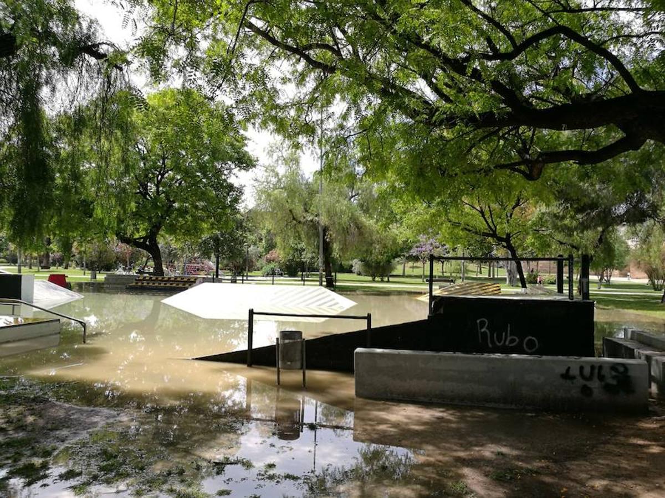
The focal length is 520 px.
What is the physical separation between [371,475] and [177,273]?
151 feet

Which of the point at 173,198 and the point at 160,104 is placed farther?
the point at 173,198

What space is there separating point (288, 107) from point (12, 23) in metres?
5.10

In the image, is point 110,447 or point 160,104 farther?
point 160,104

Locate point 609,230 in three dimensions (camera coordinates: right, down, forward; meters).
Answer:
(10.95, -0.73, 20.59)

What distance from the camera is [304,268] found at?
4581 centimetres

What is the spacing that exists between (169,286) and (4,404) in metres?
23.8

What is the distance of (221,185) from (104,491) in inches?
1160

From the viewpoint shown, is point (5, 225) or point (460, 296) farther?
point (460, 296)

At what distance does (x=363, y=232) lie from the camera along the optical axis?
32594mm

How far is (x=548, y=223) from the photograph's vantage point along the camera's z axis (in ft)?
66.7

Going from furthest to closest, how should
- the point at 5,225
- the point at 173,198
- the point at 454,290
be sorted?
1. the point at 173,198
2. the point at 454,290
3. the point at 5,225

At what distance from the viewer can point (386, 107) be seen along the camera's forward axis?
8.49 meters

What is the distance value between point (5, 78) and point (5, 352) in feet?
22.6

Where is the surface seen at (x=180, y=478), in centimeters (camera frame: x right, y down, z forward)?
(-132, 200, 454)

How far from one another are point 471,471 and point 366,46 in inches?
231

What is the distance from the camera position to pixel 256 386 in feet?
27.9

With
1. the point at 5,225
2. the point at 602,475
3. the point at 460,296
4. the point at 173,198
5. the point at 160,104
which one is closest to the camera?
the point at 602,475

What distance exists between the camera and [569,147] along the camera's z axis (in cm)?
1303

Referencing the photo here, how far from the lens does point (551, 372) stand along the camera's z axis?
23.1 feet

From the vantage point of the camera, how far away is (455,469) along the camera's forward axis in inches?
193

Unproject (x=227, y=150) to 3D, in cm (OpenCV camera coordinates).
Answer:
(-631, -591, 3133)

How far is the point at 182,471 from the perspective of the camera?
4.68 meters
